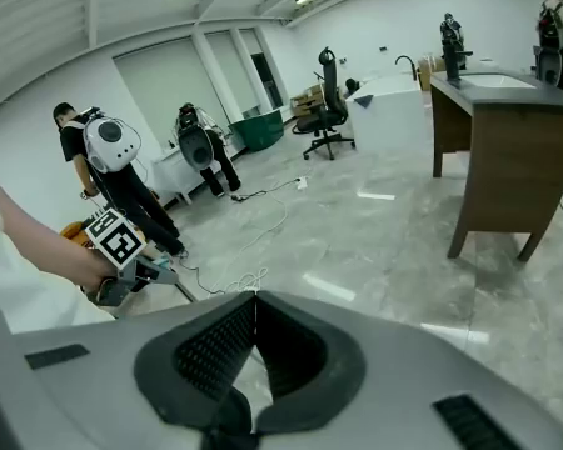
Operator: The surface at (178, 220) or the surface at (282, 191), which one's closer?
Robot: the surface at (282, 191)
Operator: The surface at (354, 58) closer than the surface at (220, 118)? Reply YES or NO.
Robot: NO
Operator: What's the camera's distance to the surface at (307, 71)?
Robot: 14.4 ft
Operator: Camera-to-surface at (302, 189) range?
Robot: 5.8 ft
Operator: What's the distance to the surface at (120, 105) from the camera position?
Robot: 5.6 ft
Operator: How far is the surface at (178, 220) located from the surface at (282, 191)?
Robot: 4.6 ft
